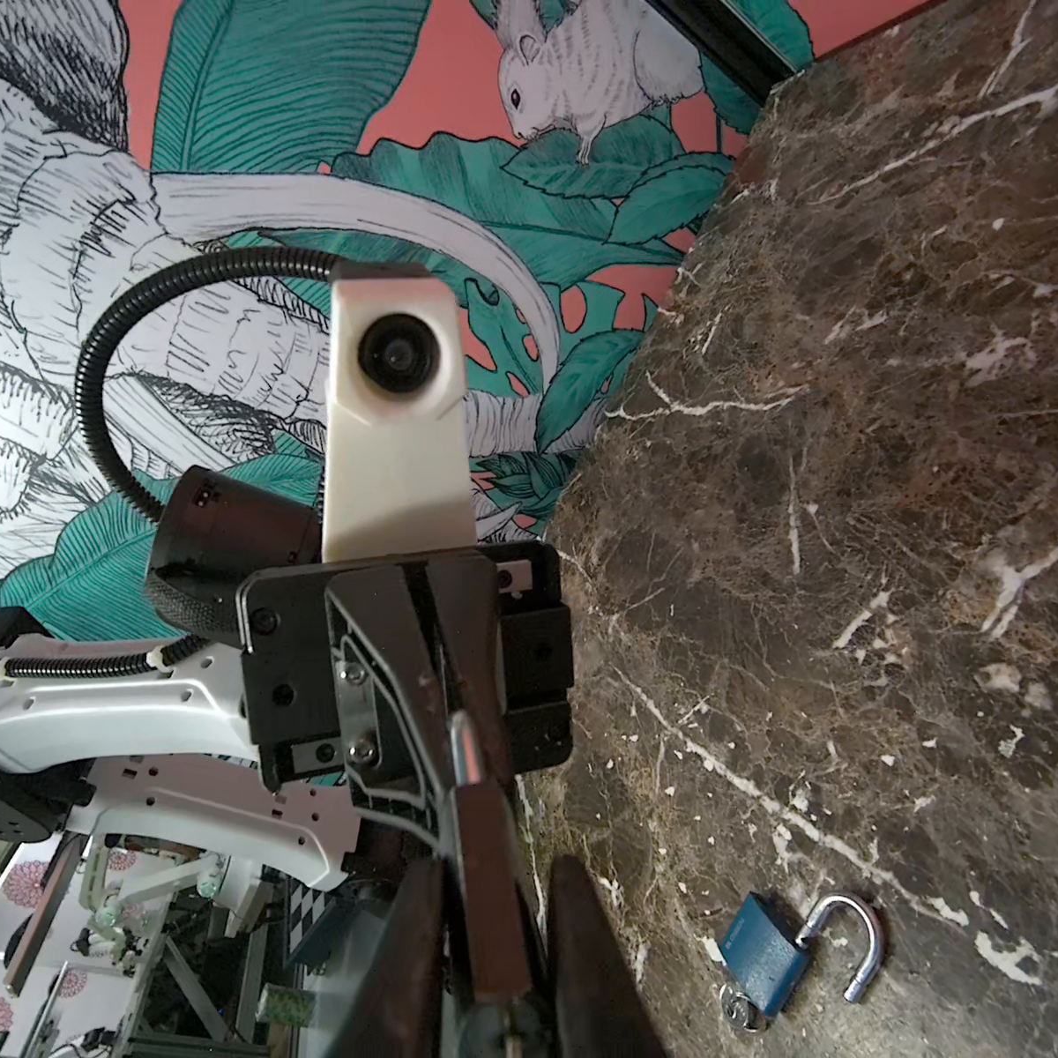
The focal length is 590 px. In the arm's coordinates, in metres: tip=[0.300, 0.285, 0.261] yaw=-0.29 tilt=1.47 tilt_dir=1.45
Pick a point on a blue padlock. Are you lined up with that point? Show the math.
Blue padlock: pixel (764, 957)
Where the gripper would land if lowered vertically: right of the image
Error right in the image ≈ -0.119 m
Error up in the image ≈ 0.069 m
Image right, in the arm's axes = (cos(yaw), sin(yaw)) = (cos(-0.29), sin(-0.29)) = (0.958, -0.286)
Image up, in the arm's axes = (-sin(yaw), cos(yaw)) = (0.286, 0.958)
Move = error right × image right + error up × image up = -0.119 × (0.958, -0.286) + 0.069 × (0.286, 0.958) = (-0.094, 0.100) m
Goal = tip + move = (0.300, 0.285) + (-0.094, 0.100) = (0.206, 0.385) m
Length of the move = √((-0.094)² + 0.100²) = 0.137 m
Lined up (within 0.02 m)? 0.137 ≥ 0.02, so no
